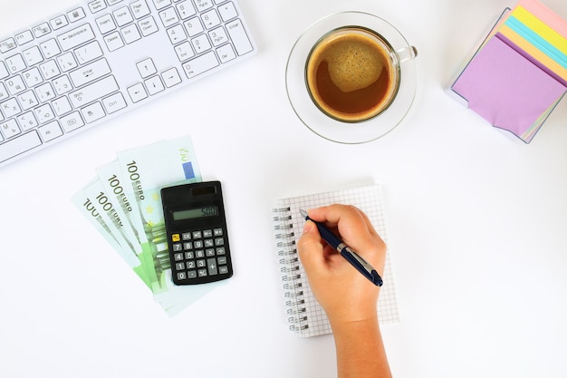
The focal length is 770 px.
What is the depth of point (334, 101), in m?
0.77
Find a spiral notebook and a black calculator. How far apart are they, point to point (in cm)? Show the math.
Spiral notebook: at (294, 271), depth ≈ 80.0 cm
Black calculator: at (197, 233), depth ≈ 79.6 cm
Gap in the image plane ≈ 10.9 cm
Depth gap = 80.0 - 79.6 = 0.4 cm
Total distance = √(gap in the image plane² + depth gap²) = √(10.9² + 0.4²) = 10.9 cm
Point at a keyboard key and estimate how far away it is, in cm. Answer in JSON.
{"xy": [93, 92], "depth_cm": 77.4}
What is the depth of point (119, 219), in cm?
80.6
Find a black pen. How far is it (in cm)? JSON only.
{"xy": [346, 252], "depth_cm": 72.7}
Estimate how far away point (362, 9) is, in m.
0.79
